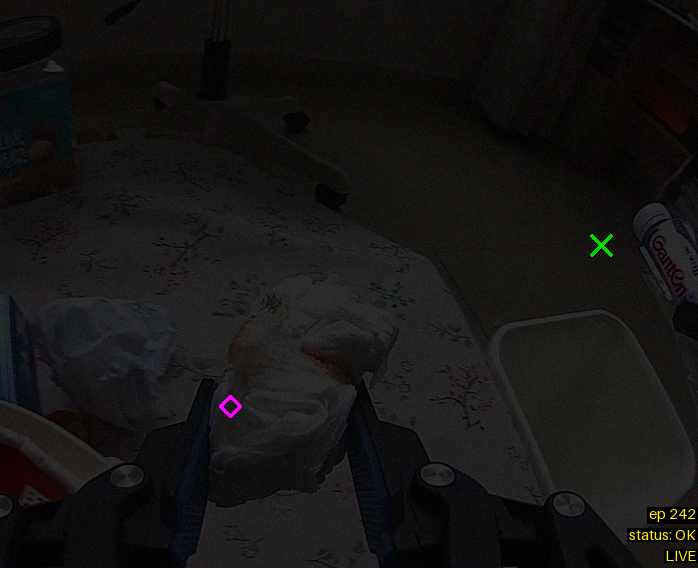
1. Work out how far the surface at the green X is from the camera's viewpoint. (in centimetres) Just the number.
113.2
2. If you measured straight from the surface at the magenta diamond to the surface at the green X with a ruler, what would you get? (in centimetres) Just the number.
129.0
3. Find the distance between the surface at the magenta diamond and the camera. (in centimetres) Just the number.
10.2
